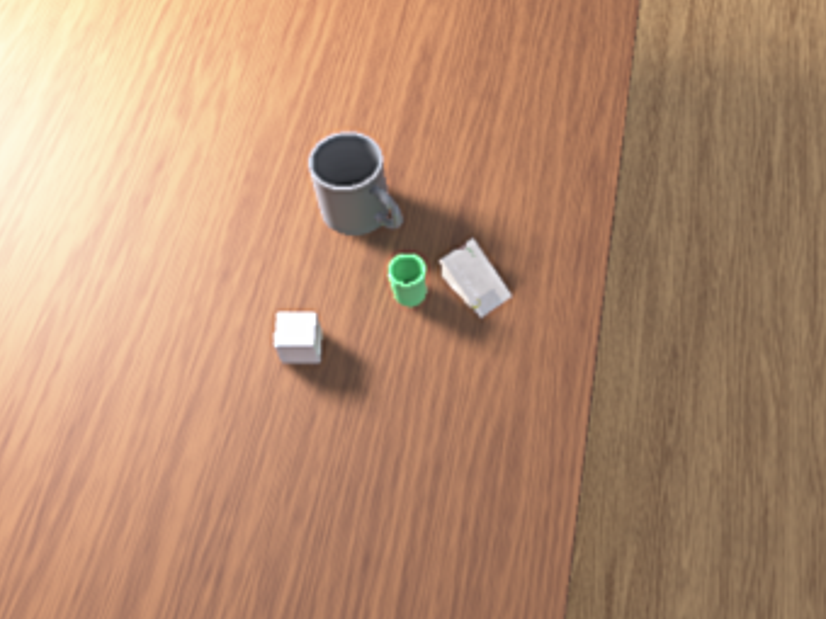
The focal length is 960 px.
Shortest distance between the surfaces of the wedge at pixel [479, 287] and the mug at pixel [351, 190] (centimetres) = 6
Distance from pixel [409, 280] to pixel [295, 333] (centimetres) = 14
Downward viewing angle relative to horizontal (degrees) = 59
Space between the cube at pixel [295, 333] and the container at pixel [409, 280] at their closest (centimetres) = 8
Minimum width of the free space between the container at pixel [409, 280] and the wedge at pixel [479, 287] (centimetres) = 2
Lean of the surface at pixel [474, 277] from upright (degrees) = 63
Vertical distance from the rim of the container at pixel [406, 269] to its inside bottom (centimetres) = 4
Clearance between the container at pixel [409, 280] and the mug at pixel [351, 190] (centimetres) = 4
